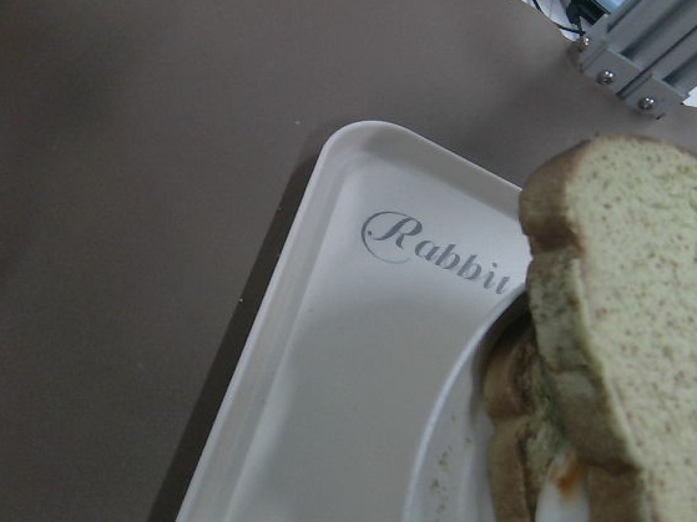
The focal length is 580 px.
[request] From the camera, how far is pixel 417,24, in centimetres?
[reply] around 32.3 centimetres
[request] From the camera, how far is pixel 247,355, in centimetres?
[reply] around 20.0 centimetres
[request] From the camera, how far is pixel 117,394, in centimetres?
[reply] around 18.7 centimetres
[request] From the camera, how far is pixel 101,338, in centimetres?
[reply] around 19.2 centimetres
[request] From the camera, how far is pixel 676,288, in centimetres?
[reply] around 15.4 centimetres
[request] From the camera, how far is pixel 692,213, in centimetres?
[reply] around 16.2 centimetres
